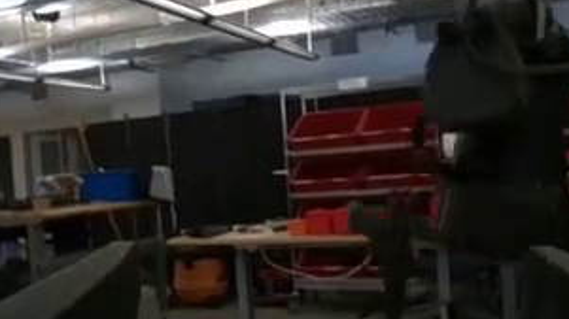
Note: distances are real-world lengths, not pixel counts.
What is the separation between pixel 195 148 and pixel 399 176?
5.899ft

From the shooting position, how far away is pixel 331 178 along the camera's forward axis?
4691 millimetres

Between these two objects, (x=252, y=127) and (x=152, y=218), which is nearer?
(x=152, y=218)

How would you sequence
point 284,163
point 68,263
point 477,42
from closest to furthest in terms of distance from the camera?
1. point 477,42
2. point 68,263
3. point 284,163

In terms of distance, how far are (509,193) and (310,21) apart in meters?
4.992

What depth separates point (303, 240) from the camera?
10.819ft

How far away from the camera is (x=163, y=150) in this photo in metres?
5.391

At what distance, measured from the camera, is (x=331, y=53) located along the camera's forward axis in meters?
5.317

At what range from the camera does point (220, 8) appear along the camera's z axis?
5124mm

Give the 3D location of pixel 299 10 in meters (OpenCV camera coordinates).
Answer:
(0.127, -1.262, 5.203)

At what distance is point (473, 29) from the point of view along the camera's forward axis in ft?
1.240

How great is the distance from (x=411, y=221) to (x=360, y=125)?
4250 millimetres

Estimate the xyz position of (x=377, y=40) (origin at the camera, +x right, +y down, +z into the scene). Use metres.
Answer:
(0.790, -1.016, 5.239)

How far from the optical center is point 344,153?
464.6cm

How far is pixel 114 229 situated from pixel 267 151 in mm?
1462

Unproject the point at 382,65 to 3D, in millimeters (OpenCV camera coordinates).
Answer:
(830, -798, 5188)

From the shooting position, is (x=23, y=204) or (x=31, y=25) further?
(x=31, y=25)

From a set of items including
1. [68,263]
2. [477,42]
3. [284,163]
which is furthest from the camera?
[284,163]

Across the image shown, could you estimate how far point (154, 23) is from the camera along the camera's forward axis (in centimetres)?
536.2

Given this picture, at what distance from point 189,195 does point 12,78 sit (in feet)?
6.459

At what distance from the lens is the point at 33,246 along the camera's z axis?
366.8 centimetres

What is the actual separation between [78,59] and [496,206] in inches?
219.80

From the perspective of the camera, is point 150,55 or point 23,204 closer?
point 23,204
